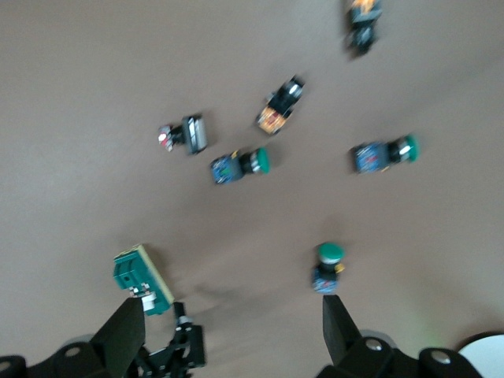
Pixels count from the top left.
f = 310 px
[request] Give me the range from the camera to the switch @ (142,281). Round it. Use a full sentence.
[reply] From where the picture was taken, the switch @ (142,281) is about 0.48 meters away.
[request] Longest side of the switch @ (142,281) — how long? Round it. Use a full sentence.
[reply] The length of the switch @ (142,281) is about 0.12 meters.
